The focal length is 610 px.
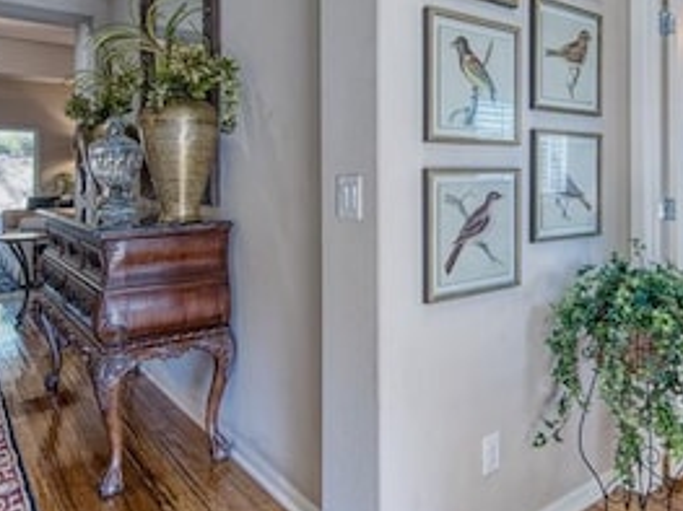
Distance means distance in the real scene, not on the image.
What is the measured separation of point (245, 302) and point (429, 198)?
1.25 m

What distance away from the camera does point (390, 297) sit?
1.68 meters

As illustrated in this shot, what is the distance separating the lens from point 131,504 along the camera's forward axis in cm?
259

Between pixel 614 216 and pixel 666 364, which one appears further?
pixel 614 216

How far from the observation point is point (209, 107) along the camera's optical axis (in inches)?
103

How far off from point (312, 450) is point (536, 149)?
131cm

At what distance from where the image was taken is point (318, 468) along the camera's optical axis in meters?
2.31

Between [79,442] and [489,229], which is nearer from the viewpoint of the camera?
[489,229]

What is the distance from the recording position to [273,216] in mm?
2458

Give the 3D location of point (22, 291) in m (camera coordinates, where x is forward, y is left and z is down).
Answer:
(7.06, 2.97, 0.26)

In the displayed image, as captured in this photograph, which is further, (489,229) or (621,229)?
(621,229)

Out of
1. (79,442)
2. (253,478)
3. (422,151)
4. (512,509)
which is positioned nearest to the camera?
(422,151)

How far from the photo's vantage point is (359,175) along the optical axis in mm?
1698

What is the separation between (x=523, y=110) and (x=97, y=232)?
162 centimetres

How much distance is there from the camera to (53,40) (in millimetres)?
8629

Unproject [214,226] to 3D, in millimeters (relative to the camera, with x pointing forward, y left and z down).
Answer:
(2700, 468, -145)

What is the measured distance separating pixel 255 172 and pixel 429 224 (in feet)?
3.53

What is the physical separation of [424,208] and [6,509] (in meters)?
1.93

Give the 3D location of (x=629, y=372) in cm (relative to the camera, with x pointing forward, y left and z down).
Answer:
(174, -88, 35)

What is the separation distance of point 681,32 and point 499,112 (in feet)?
3.18

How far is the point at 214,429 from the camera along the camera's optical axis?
2904mm

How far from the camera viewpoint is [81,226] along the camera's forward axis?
2.78 metres

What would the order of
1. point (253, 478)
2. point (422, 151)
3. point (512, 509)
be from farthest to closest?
point (253, 478)
point (512, 509)
point (422, 151)
